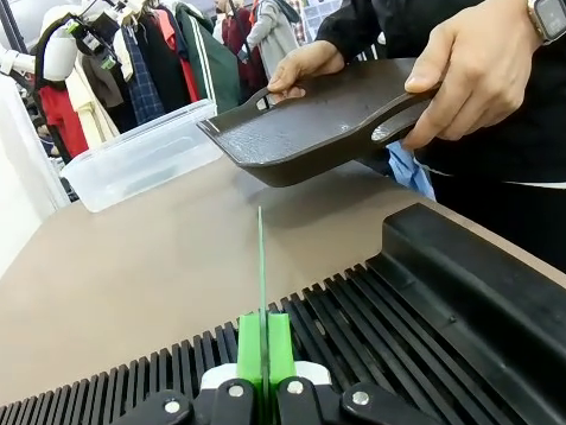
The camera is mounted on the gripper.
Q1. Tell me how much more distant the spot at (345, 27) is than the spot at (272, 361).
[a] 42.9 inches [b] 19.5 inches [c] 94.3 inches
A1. b

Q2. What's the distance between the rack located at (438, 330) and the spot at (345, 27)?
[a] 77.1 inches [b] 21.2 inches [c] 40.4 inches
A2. b

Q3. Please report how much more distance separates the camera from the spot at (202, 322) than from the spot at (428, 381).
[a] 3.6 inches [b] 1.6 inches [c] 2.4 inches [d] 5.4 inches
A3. d

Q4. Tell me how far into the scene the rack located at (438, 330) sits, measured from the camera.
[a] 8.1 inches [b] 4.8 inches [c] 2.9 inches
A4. a

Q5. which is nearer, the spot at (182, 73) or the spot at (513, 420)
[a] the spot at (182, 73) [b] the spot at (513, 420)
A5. b

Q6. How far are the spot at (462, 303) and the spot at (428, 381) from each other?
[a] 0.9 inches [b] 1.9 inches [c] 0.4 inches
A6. b

